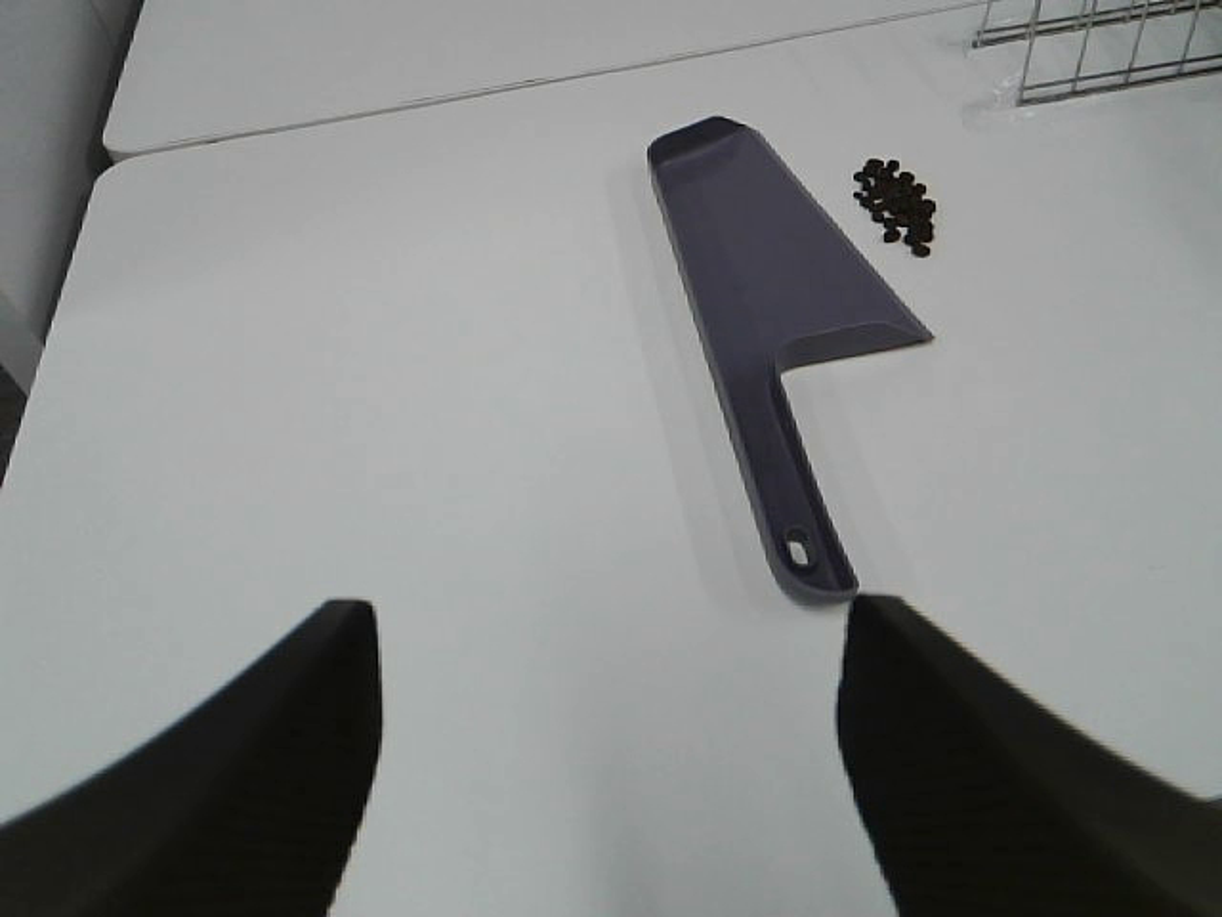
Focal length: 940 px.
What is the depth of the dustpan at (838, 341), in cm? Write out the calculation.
Real size ≈ 11.5 cm
Opposite edges: (714, 379), (915, 318)
Size in the image = √((915 − 714)² + (379 − 318)²) = 210 px
Distance from the camera = focal length × real size ÷ size in the image = 940 × 11.5 ÷ 210 = 51.5 cm
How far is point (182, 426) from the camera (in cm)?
50.3
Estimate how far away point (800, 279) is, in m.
0.53
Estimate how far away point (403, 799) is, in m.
0.36
